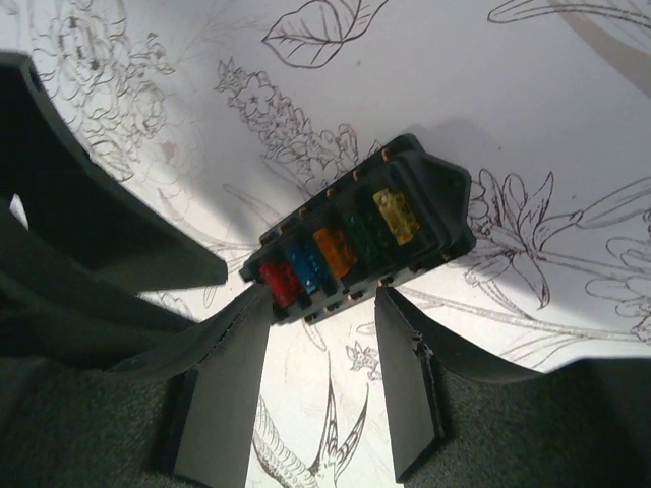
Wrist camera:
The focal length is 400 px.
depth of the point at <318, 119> Approximately 177 millimetres.
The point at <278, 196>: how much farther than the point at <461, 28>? Approximately 62 millimetres.
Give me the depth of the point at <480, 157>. Approximately 147 millimetres.
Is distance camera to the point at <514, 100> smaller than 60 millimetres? No.
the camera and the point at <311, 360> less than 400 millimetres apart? Yes.
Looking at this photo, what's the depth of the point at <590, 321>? Approximately 144 millimetres.
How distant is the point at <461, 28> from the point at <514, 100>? Approximately 31 millimetres.
